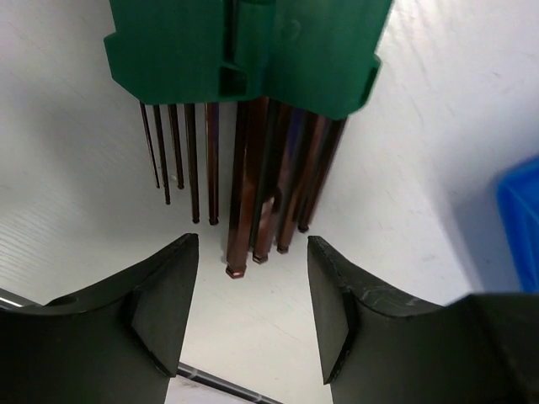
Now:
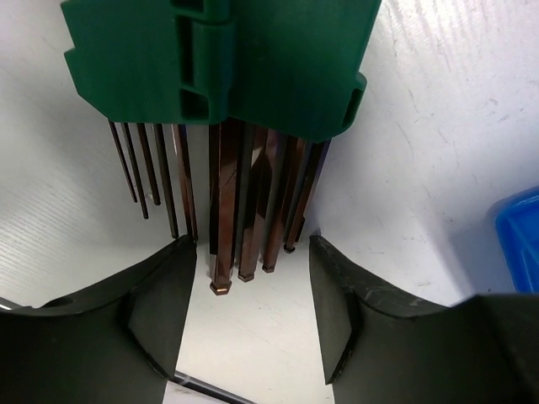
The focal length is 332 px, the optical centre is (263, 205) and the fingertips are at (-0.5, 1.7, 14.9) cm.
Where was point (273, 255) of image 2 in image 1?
[287, 236]
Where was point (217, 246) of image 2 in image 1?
[238, 226]
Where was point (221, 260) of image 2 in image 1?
[240, 241]
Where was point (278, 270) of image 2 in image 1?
[292, 251]
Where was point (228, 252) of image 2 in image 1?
[247, 232]
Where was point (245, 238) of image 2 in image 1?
[262, 220]
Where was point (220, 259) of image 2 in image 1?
[239, 241]
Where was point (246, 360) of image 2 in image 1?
[255, 348]
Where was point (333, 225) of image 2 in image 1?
[347, 201]
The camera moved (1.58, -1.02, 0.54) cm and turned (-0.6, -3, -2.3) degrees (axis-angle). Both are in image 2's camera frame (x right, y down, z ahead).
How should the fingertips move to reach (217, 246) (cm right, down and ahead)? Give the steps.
Same point in image 1: (238, 226)
Lens distortion: small
Without the rotation = (238, 226) rotated by (0.6, 3, 2.3) degrees = (255, 222)
Disparity in x = 255 - 217 = 38 px
Pixels from centre = 255 - 263 = -8 px
Depth = (focal length * move right - pixels from centre * move ahead) / disparity = (332 * 1.58 - (-8) * 0.54) / 38 = (524.56 - (-4.32)) / 38 = 528.88 / 38 = 13.9 cm
Right of the camera = (x - centre x) * depth / focal length = (217 - 263) * 13.9 / 332 = -1.9 cm
Down from the camera = (y - centre y) * depth / focal length = (246 - 205) * 13.9 / 332 = 1.7 cm
Offset = (right, down, depth) - fingertips = (-1.9, 1.7, 13.9) - (-0.5, 1.7, 14.9) = (-1.4, 0.0, -1.0) cm
Between the fingers? yes
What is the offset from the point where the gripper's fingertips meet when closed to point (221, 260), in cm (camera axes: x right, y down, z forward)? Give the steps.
Same point in image 1: (240, 241)
Lens distortion: small
Without the rotation = (240, 241) rotated by (0.6, 3, 2.3) degrees = (256, 237)
Disparity in x = 256 - 221 = 35 px
Pixels from centre = 256 - 263 = -7 px
Depth = (focal length * move right - pixels from centre * move ahead) / disparity = (332 * 1.58 - (-7) * 0.54) / 35 = (524.56 - (-3.78)) / 35 = 528.34 / 35 = 15.1 cm
Right of the camera = (x - centre x) * depth / focal length = (221 - 263) * 15.1 / 332 = -1.9 cm
Down from the camera = (y - centre y) * depth / focal length = (260 - 205) * 15.1 / 332 = 2.5 cm
Offset = (right, down, depth) - fingertips = (-1.9, 2.5, 15.1) - (-0.5, 1.7, 14.9) = (-1.4, 0.8, 0.2) cm
Between the fingers? yes
